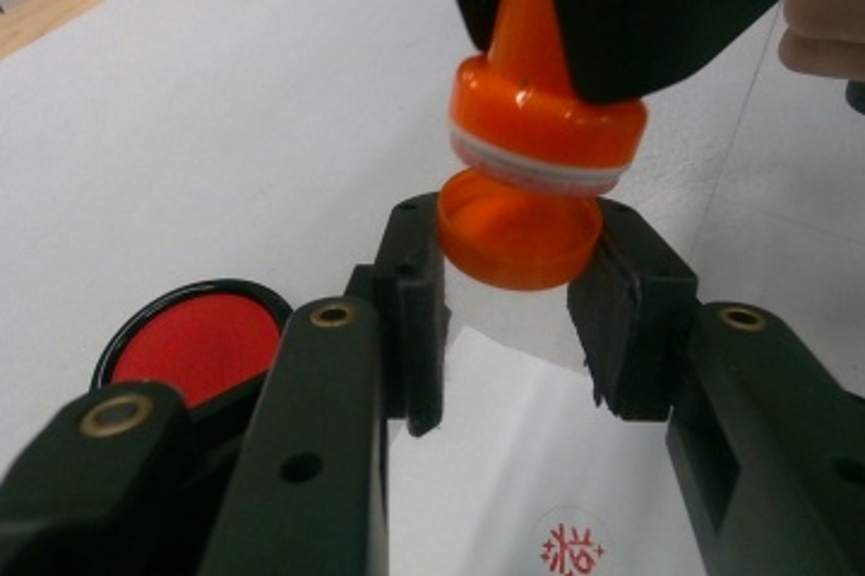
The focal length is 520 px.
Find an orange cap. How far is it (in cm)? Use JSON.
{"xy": [517, 226], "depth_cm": 8.9}
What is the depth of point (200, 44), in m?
0.30
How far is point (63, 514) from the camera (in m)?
0.05
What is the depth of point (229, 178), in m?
0.23
